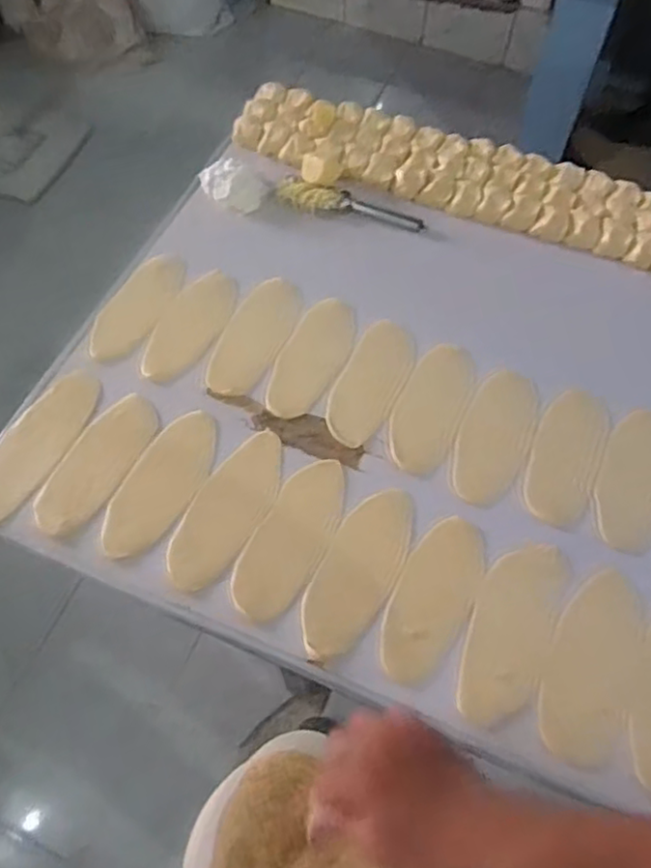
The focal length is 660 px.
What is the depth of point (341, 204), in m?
0.924
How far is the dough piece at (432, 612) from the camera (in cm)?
67.7
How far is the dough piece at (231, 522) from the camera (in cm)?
72.7
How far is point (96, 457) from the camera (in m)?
0.755
